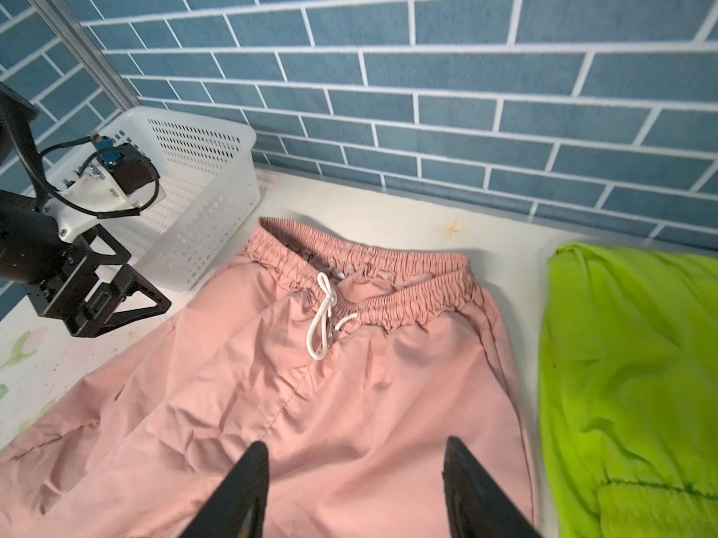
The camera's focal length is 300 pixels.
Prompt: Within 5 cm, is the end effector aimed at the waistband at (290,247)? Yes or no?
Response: no

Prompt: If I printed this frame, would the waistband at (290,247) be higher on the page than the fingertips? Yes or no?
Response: yes

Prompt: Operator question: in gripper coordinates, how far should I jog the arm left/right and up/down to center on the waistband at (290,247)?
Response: left 8.0 cm, down 7.1 cm

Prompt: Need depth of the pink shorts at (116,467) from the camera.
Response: 30.0 cm

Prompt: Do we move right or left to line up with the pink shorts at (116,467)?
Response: left

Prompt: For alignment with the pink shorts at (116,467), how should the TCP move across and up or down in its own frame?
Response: left 22.9 cm, down 20.4 cm

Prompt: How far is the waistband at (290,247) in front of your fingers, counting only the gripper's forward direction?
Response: 34.7 cm

